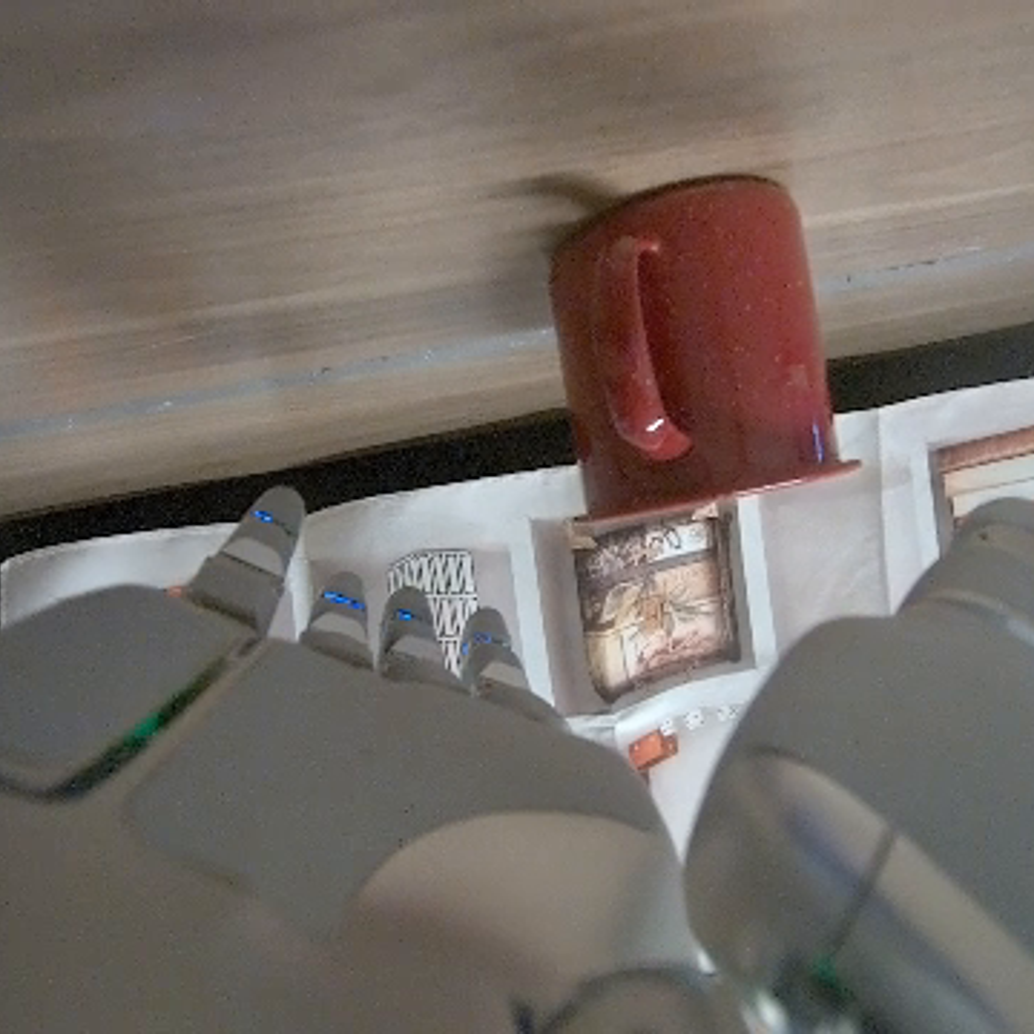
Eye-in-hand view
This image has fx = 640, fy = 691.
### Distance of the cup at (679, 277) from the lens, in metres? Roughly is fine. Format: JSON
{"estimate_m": 0.17}

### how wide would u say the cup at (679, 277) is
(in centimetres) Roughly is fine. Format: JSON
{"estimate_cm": 7}

